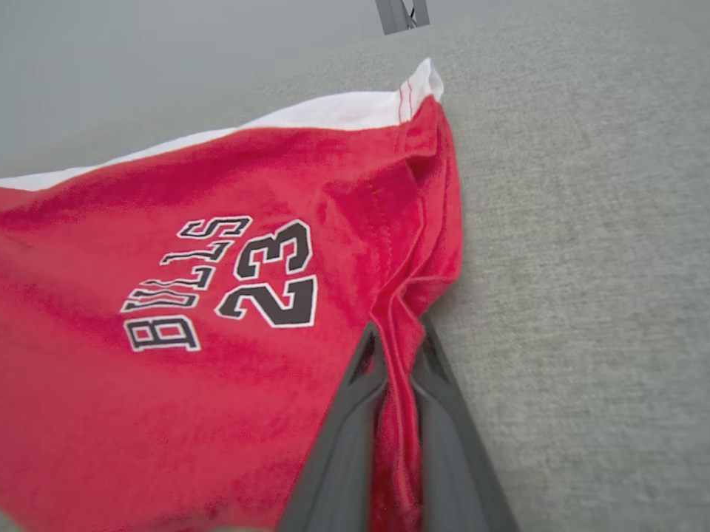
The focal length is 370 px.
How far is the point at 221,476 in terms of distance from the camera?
83 millimetres

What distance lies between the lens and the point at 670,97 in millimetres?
122

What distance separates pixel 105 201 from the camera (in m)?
0.168

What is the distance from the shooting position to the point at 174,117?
0.281 meters

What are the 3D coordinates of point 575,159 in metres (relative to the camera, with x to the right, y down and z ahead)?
(0.072, -0.035, 0.115)

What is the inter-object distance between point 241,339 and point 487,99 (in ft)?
0.448

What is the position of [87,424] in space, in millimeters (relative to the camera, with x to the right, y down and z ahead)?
(-74, 44, 104)

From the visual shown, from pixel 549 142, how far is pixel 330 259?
8.7 cm

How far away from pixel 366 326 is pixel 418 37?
23.7 centimetres

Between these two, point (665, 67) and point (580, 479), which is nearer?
point (580, 479)

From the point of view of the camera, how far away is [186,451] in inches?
3.53

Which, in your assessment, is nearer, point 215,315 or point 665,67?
point 215,315

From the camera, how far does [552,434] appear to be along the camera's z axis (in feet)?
0.225

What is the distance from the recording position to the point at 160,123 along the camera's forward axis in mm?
283

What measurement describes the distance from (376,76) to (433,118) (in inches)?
4.23

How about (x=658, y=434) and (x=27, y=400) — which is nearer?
(x=658, y=434)

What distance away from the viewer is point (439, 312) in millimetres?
95
